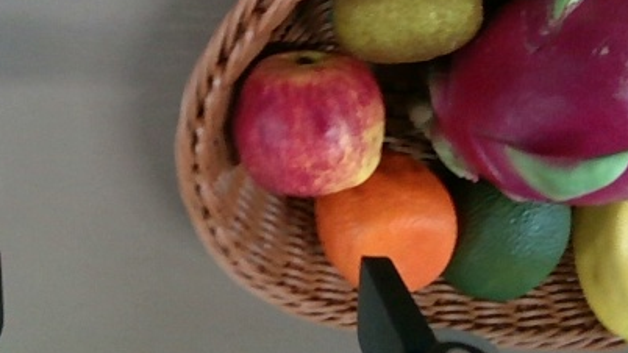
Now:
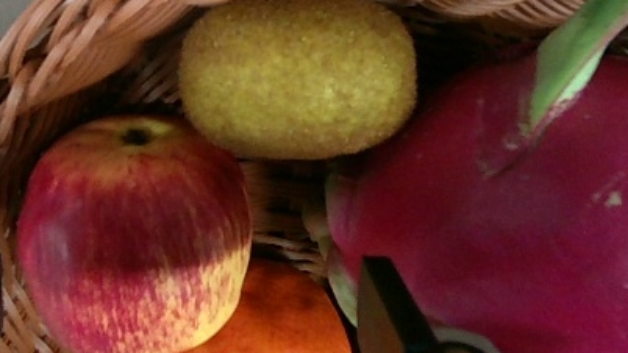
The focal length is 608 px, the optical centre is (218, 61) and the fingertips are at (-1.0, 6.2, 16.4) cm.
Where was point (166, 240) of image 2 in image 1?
[341, 113]
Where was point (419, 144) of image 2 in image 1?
[488, 42]
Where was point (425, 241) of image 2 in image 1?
[495, 96]
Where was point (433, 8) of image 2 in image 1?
out of view
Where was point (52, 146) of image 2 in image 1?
[252, 71]
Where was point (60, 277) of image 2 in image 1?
[278, 141]
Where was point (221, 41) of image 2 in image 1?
out of view
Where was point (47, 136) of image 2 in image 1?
[247, 66]
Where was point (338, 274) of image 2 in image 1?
[439, 140]
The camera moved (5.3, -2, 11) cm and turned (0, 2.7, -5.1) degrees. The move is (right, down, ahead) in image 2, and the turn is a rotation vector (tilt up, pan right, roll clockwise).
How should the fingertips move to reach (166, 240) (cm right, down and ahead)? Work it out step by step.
In image 1: (341, 113)
Lens distortion: small
With the camera's turn undone = (341, 113) rotated by (0, -2.7, 5.1) degrees = (306, 122)
Shift in x = 306 - 166 = 140 px
Pixels from centre = 306 - 218 = 88 px
Depth = (focal length × move right - pixels from centre × move ahead) / shift = (608 × 5.3 - 88 × 11) / 140 = (3222.4 - 968) / 140 = 2254.4 / 140 = 16.1 cm
Right of the camera = (x - centre x) × depth / focal length = (166 - 218) × 16.1 / 608 = -1.4 cm
Down from the camera = (y - centre y) × depth / focal length = (240 - 61) × 16.1 / 608 = 4.7 cm
Offset = (right, down, depth) - fingertips = (-1.4, 4.7, 16.1) - (-1.0, 6.2, 16.4) = (-0.4, -1.5, -0.3) cm
Is that point where the fingertips would close? maybe
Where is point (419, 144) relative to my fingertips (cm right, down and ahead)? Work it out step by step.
In image 1: (488, 42)
Lens distortion: small
With the camera's turn undone = (488, 42) rotated by (0, -2.7, 5.1) degrees = (455, 65)
Shift in y = 65 - 144 = -79 px
Pixels from centre = 65 - 61 = 4 px
Depth = (focal length × move down - pixels from centre × move ahead) / shift = (608 × (-2) - 4 × 11) / (-79) = (-1216 - 44) / (-79) = -1260 / (-79) = 15.9 cm
Right of the camera = (x - centre x) × depth / focal length = (419 - 218) × 15.9 / 608 = 5.3 cm
Down from the camera = (y - centre y) × depth / focal length = (144 - 61) × 15.9 / 608 = 2.2 cm
Offset = (right, down, depth) - fingertips = (5.3, 2.2, 15.9) - (-1.0, 6.2, 16.4) = (6.3, -4.0, -0.5) cm
Is that point where the fingertips would close? no
